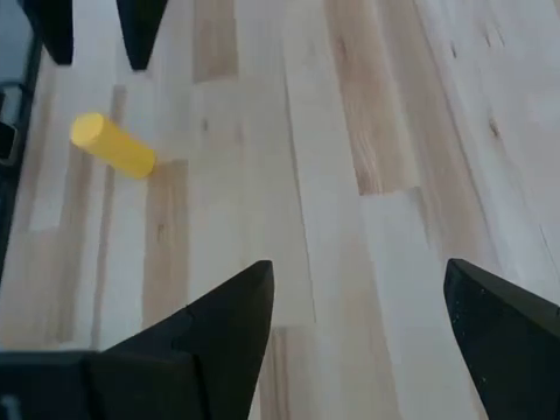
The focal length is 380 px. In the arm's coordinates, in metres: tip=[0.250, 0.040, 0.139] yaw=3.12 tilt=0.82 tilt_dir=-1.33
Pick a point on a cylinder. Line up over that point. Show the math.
Cylinder: at (113, 147)
Going straight down, the gripper lands at: (400, 336)
Gap right in the picture ≈ -0.202 m
Gap up in the picture ≈ 0.137 m
Picture right, in the arm's axes = (cos(yaw), sin(yaw)) = (cos(3.12), sin(3.12)) = (-1.000, 0.022)
Picture up, in the arm's axes = (-sin(yaw), cos(yaw)) = (-0.022, -1.000)
Move = gap right × picture right + gap up × picture up = -0.202 × (-1.000, 0.022) + 0.137 × (-0.022, -1.000) = (0.199, -0.141) m
Target = tip + move = (0.250, 0.040) + (0.199, -0.141) = (0.449, -0.101) m
Distance to move = √(0.199² + (-0.141)²) = 0.244 m
Lined up before the move (within 0.02 m)? 0.244 ≥ 0.02, so no
